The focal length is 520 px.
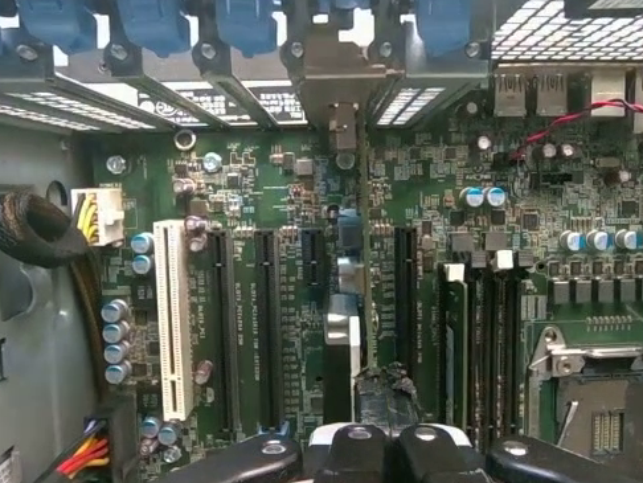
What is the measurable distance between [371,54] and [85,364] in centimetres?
19.2

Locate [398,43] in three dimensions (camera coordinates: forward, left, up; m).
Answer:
(0.119, -0.018, 0.046)

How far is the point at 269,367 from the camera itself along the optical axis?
0.779ft

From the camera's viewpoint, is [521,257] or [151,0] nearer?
[151,0]

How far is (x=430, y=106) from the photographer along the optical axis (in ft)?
0.544

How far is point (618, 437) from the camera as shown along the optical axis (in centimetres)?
23.8

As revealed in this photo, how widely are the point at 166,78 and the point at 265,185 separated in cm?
10.6

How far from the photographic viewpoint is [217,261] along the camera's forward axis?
23.2 centimetres

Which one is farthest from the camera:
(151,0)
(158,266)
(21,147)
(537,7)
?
(158,266)

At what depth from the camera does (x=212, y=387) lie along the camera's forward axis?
0.241m

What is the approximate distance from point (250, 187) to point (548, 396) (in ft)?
0.550

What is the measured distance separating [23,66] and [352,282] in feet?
0.352

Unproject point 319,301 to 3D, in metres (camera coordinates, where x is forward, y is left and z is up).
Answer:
(0.237, 0.001, -0.027)

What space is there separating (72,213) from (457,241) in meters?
0.167

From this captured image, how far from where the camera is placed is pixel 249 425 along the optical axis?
242 mm

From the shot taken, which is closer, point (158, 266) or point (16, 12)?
point (16, 12)

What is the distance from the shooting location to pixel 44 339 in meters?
0.208

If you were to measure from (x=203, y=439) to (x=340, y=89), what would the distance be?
0.180 m

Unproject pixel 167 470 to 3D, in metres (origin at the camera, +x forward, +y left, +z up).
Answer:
(0.246, 0.071, -0.105)

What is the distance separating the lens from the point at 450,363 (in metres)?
0.227

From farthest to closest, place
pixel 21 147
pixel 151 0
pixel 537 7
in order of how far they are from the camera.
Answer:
pixel 21 147 > pixel 537 7 > pixel 151 0

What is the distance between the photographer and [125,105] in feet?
0.553

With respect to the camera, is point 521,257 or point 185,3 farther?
point 521,257
